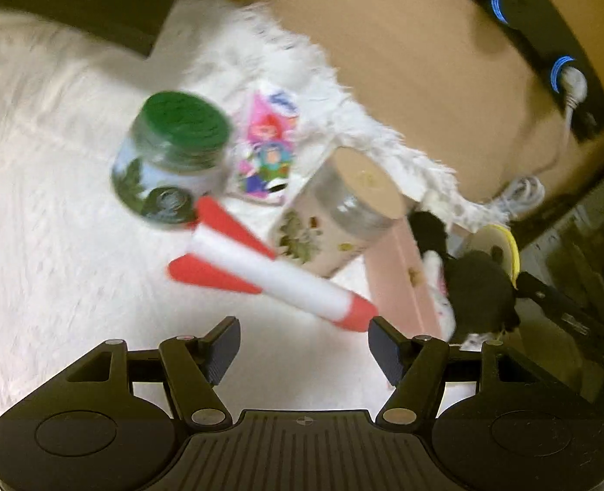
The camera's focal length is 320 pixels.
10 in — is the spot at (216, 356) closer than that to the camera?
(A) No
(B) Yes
B
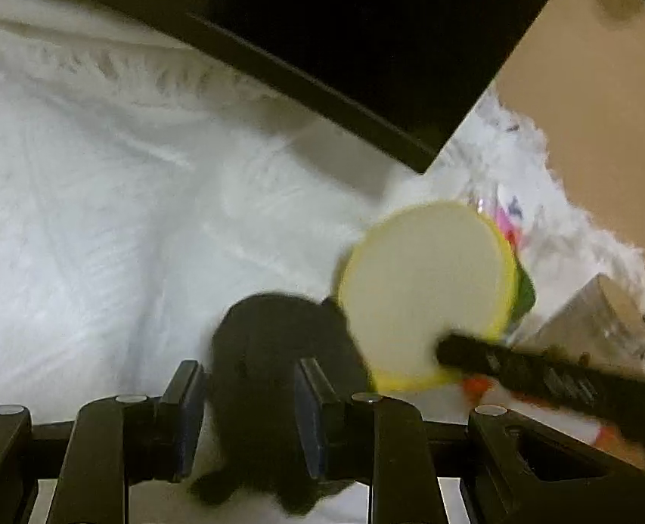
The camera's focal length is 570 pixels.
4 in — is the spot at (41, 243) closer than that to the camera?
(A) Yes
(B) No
B
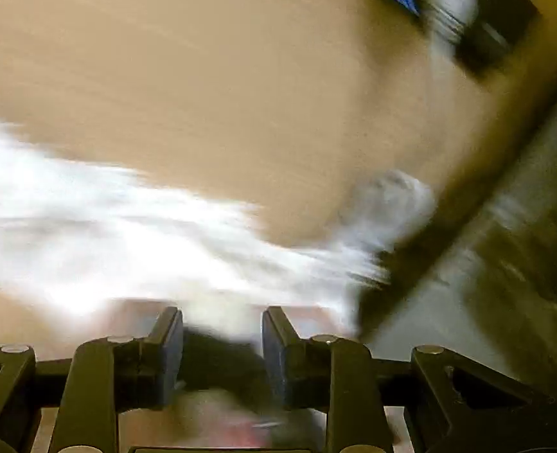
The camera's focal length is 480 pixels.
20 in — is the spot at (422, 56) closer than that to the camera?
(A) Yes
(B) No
A
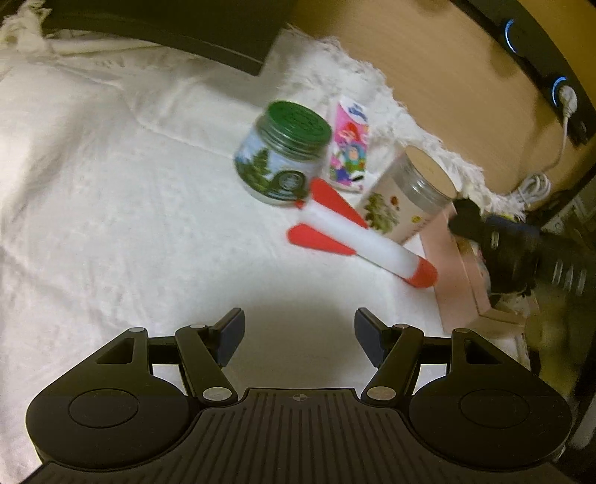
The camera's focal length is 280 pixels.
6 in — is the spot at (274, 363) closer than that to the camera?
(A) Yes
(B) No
B
